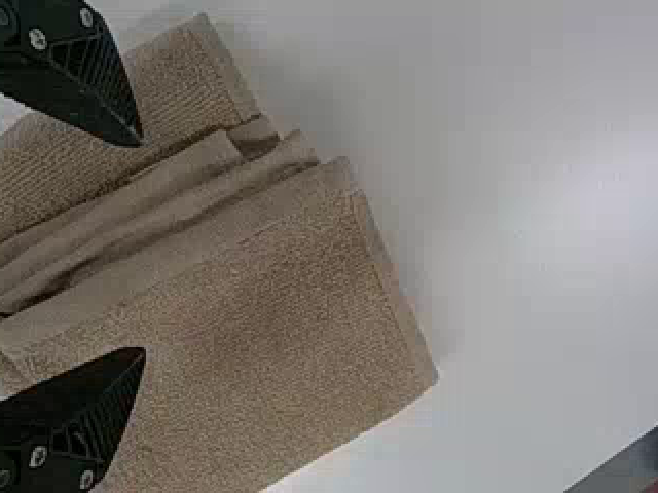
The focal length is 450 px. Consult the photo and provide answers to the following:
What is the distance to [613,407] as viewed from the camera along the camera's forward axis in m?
0.34

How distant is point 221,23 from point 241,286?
0.12 meters

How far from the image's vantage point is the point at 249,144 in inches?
7.55

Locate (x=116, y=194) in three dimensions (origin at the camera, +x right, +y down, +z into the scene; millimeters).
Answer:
(-90, -22, 185)

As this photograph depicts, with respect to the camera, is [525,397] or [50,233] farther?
[525,397]

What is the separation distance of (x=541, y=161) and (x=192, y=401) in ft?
0.77

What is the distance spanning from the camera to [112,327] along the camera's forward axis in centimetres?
19.3

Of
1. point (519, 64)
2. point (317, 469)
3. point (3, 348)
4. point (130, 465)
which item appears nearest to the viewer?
point (3, 348)

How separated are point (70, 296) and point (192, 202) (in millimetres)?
62

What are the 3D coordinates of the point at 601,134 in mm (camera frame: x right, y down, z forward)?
(161, -66, 268)

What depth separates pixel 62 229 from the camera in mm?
182

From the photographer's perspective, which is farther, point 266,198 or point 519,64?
point 519,64

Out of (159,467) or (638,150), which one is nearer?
(159,467)

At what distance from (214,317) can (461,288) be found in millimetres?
152

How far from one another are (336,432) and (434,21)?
0.21 m

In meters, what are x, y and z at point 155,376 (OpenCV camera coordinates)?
(-0.083, 0.062, 0.209)

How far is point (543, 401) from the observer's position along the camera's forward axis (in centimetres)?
32.0

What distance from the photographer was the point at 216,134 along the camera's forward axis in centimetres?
18.5

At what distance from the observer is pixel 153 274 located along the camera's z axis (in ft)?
0.60

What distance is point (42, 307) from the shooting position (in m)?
0.17

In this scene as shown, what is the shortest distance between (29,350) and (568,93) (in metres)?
0.30

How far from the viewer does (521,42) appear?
24.1 centimetres

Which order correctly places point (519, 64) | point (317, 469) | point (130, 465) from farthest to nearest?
point (317, 469)
point (519, 64)
point (130, 465)
